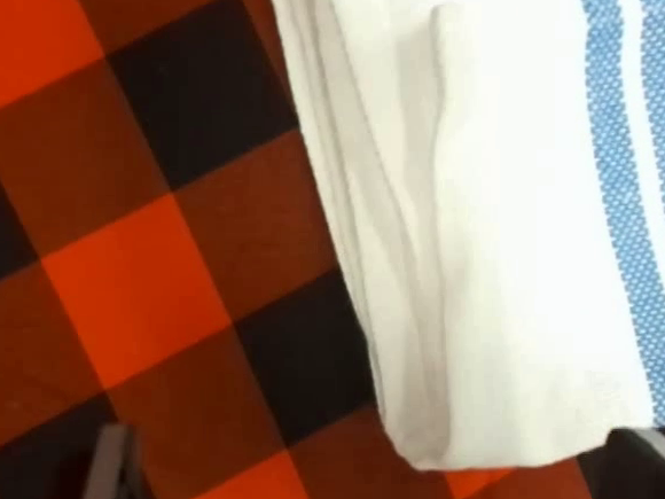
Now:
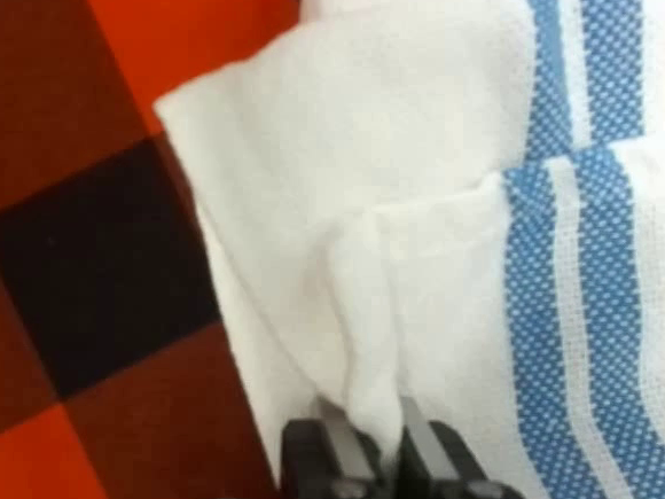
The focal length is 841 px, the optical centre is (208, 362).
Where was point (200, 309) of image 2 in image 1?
[277, 121]
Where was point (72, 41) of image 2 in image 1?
out of view
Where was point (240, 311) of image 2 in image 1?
[306, 116]
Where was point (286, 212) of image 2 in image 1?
[344, 32]
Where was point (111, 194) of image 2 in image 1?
[207, 31]
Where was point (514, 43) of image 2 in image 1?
out of view
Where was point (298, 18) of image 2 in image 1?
out of view
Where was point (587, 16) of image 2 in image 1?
out of view
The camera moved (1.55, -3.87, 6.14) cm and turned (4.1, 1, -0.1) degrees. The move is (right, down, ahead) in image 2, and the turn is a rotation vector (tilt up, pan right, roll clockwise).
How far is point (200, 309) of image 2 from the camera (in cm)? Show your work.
Match in image 1: (277, 121)
Lens distortion: small
Without the rotation = (277, 121) rotated by (-4.1, -1, 0.1) degrees = (262, 185)
Parallax in y = 185 - 309 = -124 px
Pixels from centre = 185 - 362 = -177 px
Depth = (focal length * move down - pixels from centre * move ahead) / parallax = (841 * (-3.87) - (-177) * 6.14) / (-124) = (-3254.67 - (-1086.78)) / (-124) = -2167.89 / (-124) = 17.5 cm
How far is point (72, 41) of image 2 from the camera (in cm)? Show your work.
Match in image 1: out of view, so can't triangulate
Estimated depth ~ 16.9 cm
